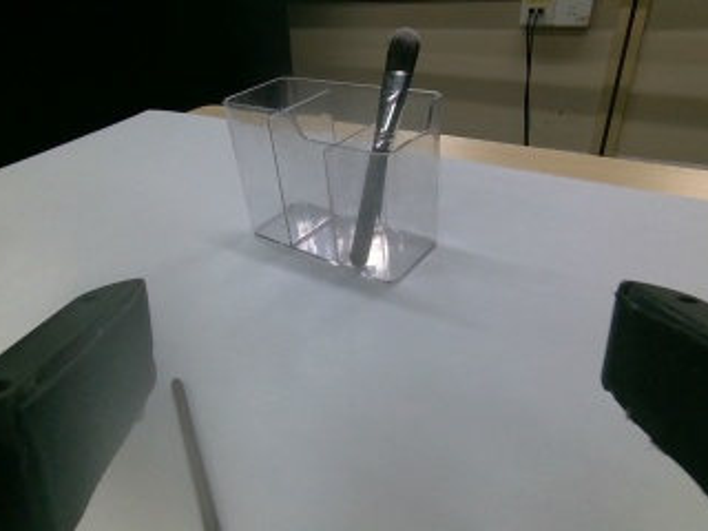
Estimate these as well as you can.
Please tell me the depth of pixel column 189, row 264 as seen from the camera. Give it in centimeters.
I'd estimate 33.3 centimeters.
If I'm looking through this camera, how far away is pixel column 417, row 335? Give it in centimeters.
It's about 25.9 centimeters away.
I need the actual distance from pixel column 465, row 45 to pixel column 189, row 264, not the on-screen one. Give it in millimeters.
Estimated: 1328 millimeters.
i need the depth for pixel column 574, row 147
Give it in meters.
It's roughly 1.433 meters from the lens.
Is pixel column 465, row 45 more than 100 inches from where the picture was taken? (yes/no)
No
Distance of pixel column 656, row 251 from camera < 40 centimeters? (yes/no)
Yes
